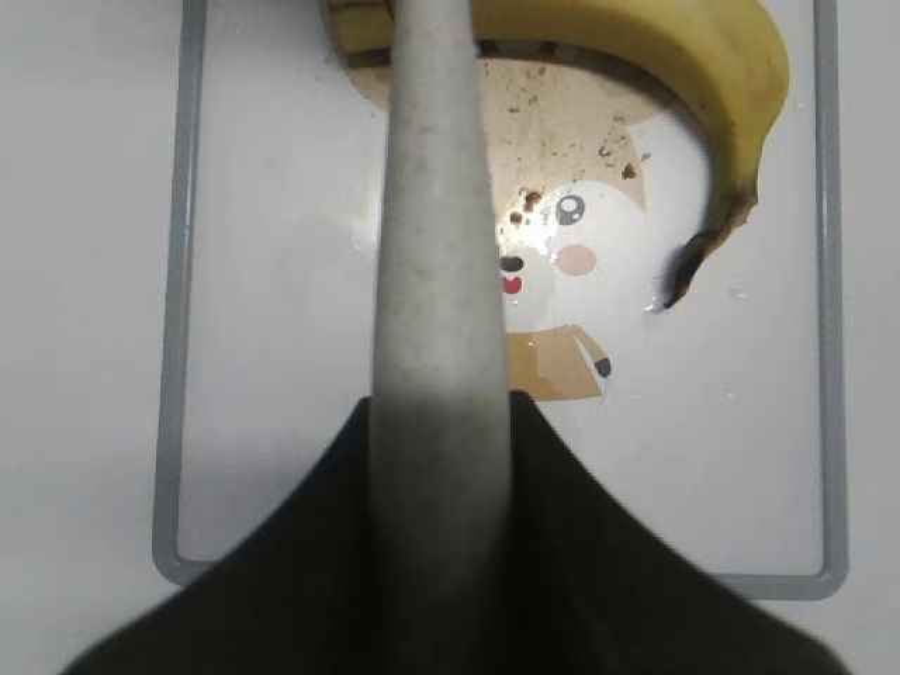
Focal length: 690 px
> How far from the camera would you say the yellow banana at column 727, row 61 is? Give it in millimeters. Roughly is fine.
roughly 211mm
